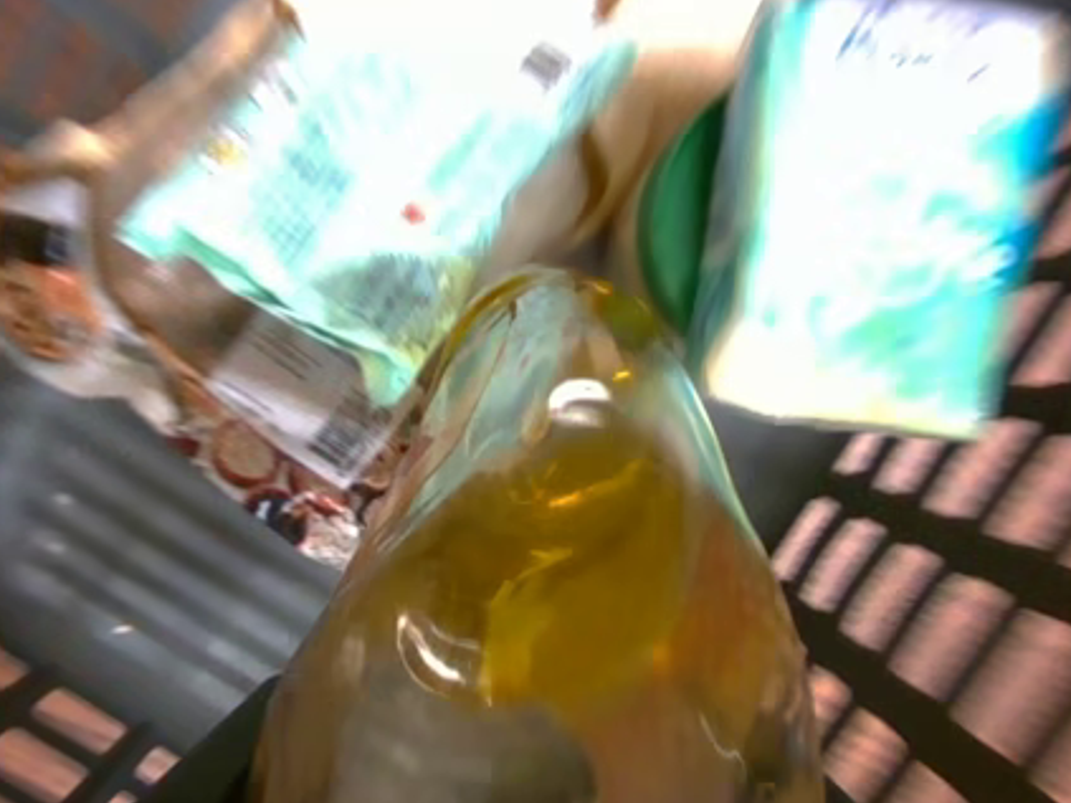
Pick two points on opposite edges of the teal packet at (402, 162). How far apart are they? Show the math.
Actual span ~ 6.7 cm
Endpoints: (264, 66), (497, 228)
Span in pixels = sqrt((497 - 264)**2 + (228 - 66)**2) = 284 px
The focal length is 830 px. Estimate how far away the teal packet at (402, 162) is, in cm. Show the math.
Distance from the camera = focal length * actual span / span in pixels = 830 * 6.7 / 284 = 19.6 cm
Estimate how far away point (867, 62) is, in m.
0.14
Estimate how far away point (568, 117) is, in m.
0.22
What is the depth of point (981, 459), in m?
0.19
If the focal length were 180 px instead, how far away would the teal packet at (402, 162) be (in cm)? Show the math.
Distance from the camera = focal length * actual span / span in pixels = 180 * 6.7 / 284 = 4.2 cm
